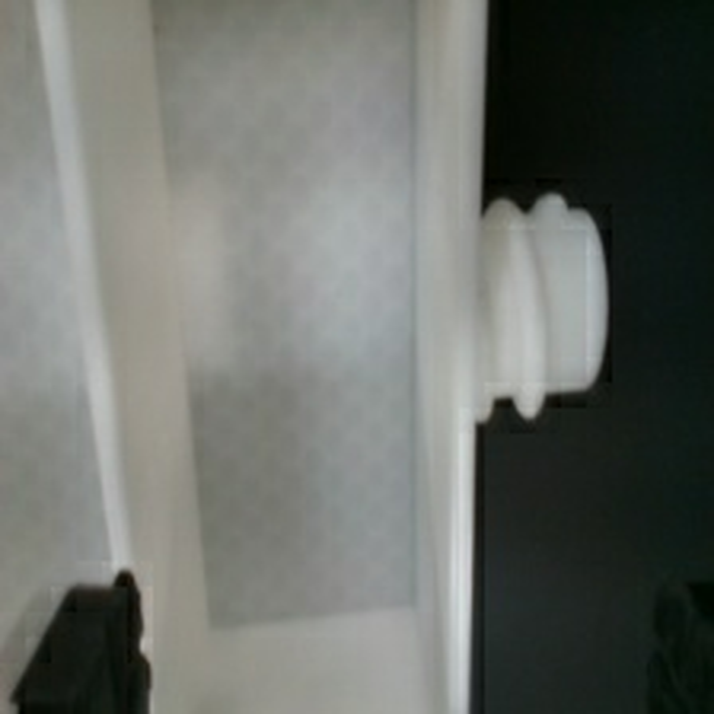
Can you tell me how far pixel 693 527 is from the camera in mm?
147

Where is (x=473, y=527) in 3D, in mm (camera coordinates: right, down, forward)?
(31, 28, 142)

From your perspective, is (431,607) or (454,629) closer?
(454,629)

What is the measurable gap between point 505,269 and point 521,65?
0.042 m

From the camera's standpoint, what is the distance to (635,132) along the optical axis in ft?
0.405

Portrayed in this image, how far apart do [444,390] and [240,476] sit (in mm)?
61

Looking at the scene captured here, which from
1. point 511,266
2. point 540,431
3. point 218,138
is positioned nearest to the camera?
point 511,266

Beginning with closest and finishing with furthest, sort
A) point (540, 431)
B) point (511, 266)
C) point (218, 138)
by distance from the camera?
point (511, 266) < point (218, 138) < point (540, 431)

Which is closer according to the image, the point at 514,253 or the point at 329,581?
the point at 514,253

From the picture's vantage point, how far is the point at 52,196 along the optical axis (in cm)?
11.6

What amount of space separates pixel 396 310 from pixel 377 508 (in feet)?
0.103

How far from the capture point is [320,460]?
132 millimetres

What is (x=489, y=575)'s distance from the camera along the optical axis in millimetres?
145

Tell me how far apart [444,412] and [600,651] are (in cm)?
9.2

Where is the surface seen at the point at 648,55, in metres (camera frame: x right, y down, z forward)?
(0.068, -0.040, 0.120)

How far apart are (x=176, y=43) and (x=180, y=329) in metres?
0.037

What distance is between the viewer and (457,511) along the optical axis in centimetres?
9.1

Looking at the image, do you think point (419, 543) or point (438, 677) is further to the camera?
point (419, 543)

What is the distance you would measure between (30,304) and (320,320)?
69 millimetres

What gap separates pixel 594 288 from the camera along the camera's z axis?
0.301 ft

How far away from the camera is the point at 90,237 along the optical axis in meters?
0.080

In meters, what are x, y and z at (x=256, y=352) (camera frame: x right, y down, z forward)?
(-0.026, 0.000, 0.126)

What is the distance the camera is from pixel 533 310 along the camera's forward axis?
3.52 inches
